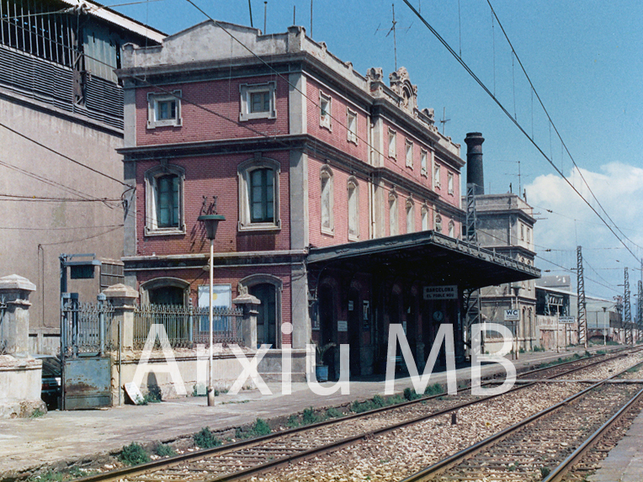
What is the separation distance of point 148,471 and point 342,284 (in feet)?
65.5

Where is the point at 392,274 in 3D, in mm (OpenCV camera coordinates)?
(2873, 1361, 33884)

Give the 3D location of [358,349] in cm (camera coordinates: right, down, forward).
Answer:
(137, 407, 3141)

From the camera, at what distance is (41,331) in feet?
107

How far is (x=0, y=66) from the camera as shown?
32.6 meters

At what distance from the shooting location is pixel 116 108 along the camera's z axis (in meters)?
38.3

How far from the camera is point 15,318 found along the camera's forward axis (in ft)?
52.7

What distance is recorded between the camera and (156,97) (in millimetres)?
29347

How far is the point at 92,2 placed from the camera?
3433 cm

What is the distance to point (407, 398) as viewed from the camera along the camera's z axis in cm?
2210

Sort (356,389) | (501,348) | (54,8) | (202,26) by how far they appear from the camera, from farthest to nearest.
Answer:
(501,348)
(54,8)
(202,26)
(356,389)

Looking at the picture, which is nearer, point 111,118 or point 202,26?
point 202,26

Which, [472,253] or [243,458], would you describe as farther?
[472,253]

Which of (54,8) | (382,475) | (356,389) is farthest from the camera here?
(54,8)

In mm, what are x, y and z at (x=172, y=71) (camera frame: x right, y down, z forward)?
(-5184, -5900, 28923)

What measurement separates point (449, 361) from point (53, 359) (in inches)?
953

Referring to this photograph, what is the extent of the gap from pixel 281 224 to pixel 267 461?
17109 millimetres

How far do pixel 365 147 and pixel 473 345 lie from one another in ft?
44.3

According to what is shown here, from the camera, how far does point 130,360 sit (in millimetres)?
19282

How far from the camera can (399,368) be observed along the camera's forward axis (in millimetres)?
33797

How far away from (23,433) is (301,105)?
16.8m

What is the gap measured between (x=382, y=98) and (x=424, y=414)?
1846 cm

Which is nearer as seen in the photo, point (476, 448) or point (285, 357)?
point (476, 448)
